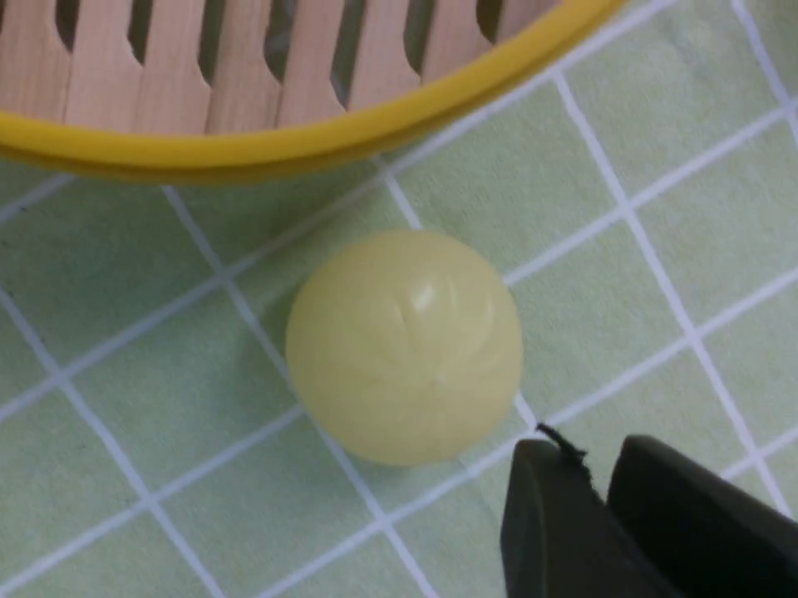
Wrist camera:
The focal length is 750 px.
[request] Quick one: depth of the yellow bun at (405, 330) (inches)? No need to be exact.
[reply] 6 in.
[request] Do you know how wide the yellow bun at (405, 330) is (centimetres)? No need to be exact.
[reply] 5 cm.
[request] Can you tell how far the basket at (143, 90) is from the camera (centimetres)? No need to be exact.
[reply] 15 cm.
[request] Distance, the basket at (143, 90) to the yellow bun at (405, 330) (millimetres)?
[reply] 71 mm.
